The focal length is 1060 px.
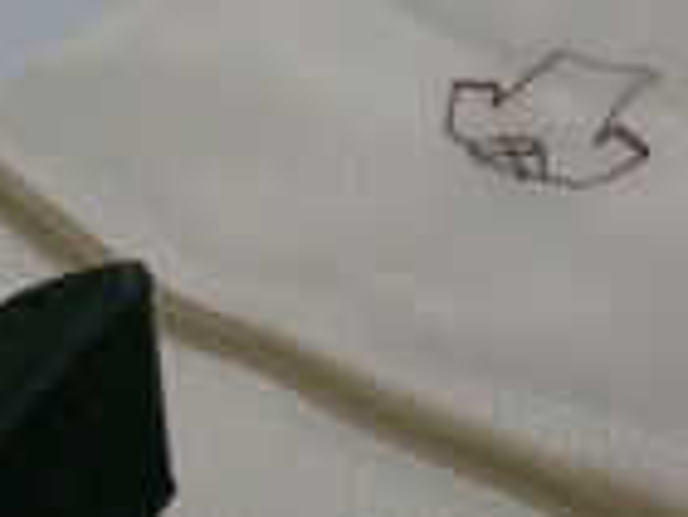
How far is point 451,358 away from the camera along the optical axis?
23.7cm

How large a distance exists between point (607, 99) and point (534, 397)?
0.385ft

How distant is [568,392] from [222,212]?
10.6 cm

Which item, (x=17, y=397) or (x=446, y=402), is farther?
(x=446, y=402)

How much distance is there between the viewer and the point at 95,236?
0.906ft

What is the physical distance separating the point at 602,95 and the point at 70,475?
0.254 meters

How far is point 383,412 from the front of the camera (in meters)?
0.227

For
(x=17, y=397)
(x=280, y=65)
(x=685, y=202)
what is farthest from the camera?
(x=280, y=65)

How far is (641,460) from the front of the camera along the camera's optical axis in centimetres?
20.8

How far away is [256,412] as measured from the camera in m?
0.232

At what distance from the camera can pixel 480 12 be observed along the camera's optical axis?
35.0cm

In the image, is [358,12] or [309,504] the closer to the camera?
[309,504]

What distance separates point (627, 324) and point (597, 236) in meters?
0.031

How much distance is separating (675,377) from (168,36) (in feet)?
0.661

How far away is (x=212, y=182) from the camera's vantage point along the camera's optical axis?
0.957ft

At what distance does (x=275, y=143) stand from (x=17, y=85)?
8.5cm

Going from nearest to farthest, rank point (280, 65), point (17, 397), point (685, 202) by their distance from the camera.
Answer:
point (17, 397) < point (685, 202) < point (280, 65)

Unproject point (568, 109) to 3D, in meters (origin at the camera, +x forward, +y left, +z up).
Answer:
(0.304, -0.066, 0.043)

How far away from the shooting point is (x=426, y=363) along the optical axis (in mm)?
237

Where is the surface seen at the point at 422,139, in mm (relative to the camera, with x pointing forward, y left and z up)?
(300, -23, 34)

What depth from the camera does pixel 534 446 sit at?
21.6 cm

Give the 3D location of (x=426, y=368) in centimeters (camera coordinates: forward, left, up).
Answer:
(23.6, -1.9, -2.4)

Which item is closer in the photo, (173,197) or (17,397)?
(17,397)
